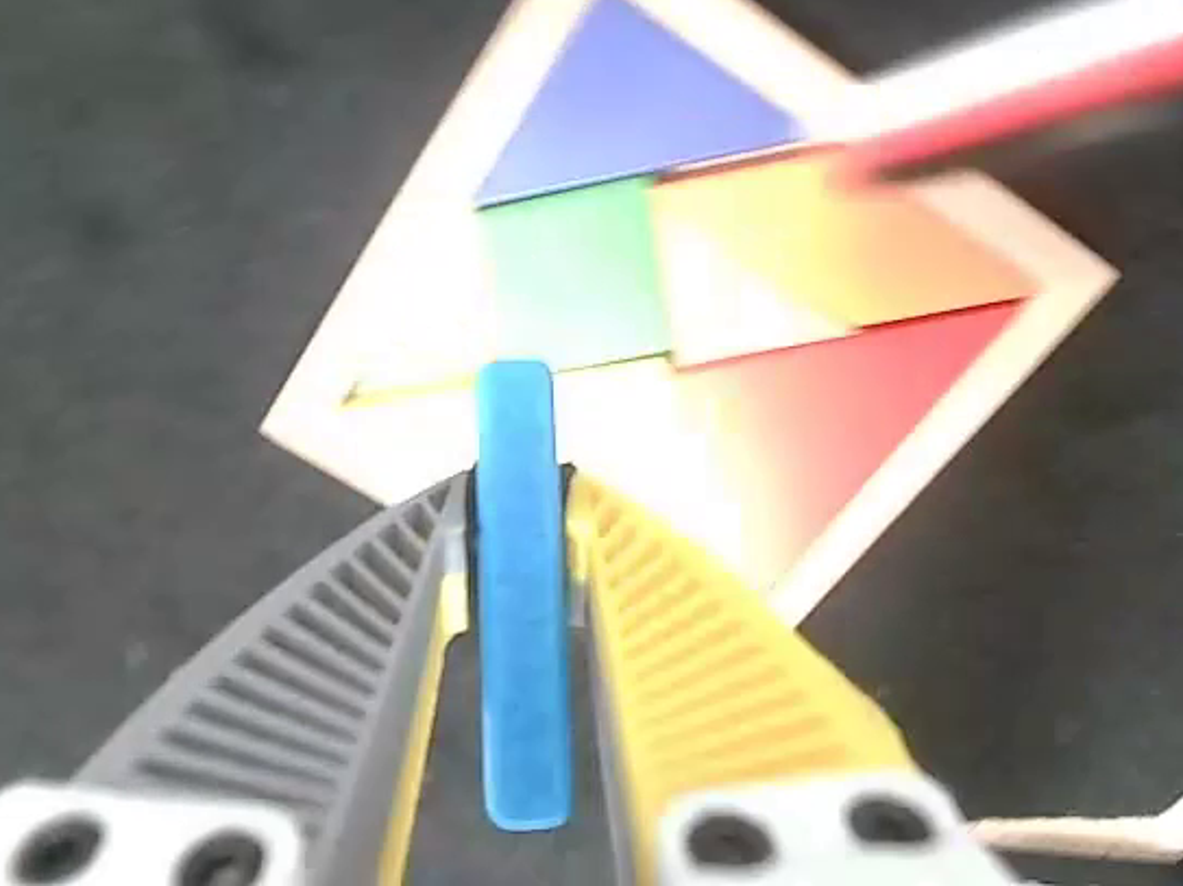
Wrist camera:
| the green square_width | 1.2in |
